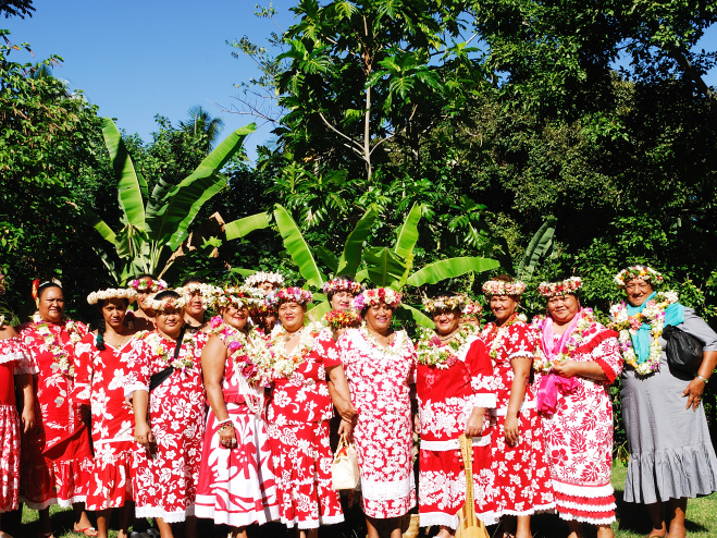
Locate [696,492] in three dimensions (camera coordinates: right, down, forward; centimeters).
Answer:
(244, 162, 570)

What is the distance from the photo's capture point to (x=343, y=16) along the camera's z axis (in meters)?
10.4

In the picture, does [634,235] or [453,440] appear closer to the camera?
[453,440]

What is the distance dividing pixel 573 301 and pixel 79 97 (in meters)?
7.92

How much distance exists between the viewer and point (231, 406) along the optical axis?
5.46 m

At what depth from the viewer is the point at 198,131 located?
1786 centimetres

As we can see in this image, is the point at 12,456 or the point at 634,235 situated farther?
the point at 634,235

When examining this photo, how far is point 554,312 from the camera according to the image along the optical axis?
577cm

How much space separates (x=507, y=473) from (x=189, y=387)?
2.39 m

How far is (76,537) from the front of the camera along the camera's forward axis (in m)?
5.96

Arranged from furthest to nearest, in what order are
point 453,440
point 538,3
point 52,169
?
point 538,3 > point 52,169 > point 453,440

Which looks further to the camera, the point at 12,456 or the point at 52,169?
the point at 52,169

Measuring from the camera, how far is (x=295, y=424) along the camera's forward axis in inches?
218

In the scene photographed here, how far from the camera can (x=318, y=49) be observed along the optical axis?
10442mm

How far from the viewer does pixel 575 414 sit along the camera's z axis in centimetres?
561

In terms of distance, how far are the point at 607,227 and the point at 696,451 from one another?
12.3 metres

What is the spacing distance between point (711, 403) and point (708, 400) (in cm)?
6

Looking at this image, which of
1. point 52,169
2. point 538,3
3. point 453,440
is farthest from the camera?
point 538,3

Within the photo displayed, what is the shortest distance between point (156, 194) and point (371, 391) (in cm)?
696

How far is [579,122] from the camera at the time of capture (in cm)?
1289

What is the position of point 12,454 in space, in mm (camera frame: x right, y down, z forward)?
(-2540, 1362, 5591)

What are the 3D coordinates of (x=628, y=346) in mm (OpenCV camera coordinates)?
(2029, 585, 5908)

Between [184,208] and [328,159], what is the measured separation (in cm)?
244
